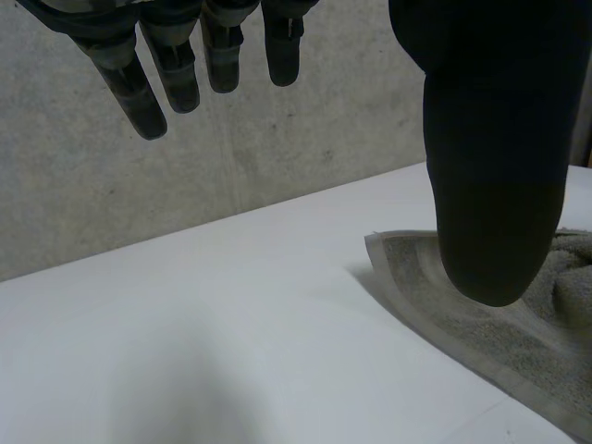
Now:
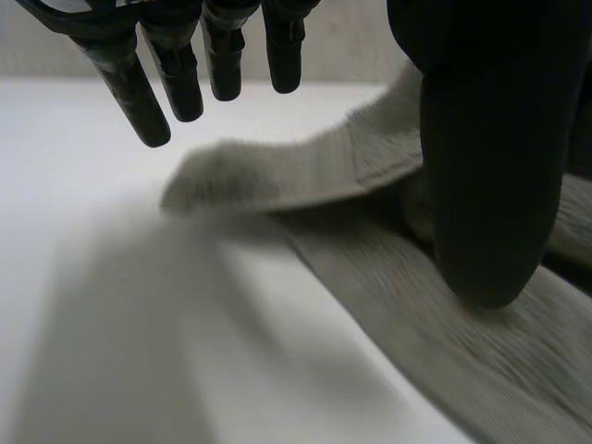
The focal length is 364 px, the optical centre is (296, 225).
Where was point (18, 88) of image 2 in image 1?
[186, 241]
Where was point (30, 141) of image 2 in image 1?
[232, 298]
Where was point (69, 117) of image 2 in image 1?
[238, 264]
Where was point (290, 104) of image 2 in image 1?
[386, 204]
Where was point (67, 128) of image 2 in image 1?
[245, 277]
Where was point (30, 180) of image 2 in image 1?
[258, 337]
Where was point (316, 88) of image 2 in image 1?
[395, 176]
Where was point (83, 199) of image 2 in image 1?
[302, 347]
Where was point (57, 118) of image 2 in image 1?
[232, 268]
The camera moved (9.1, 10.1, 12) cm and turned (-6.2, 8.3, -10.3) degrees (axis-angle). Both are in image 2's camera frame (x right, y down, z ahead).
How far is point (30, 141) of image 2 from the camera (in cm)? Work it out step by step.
In image 1: (232, 298)
Lens distortion: small
With the camera's turn undone = (232, 298) rotated by (6.2, -8.3, 10.3) degrees = (168, 242)
Parallax in x = 168 - 30 = 138 px
Pixels from centre = 168 - 296 = -128 px
Depth = (focal length * move right - pixels from centre * move ahead) / parallax = (364 * 9.1 - (-128) * 12) / 138 = (3312.4 - (-1536)) / 138 = 4848.4 / 138 = 35.1 cm
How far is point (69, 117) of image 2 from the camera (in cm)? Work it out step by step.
In image 1: (238, 264)
Lens distortion: small
With the camera's turn undone = (238, 264) rotated by (6.2, -8.3, 10.3) degrees = (180, 209)
Parallax in x = 180 - 69 = 111 px
Pixels from centre = 180 - 296 = -116 px
Depth = (focal length * move right - pixels from centre * move ahead) / parallax = (364 * 9.1 - (-116) * 12) / 111 = (3312.4 - (-1392)) / 111 = 4704.4 / 111 = 42.4 cm
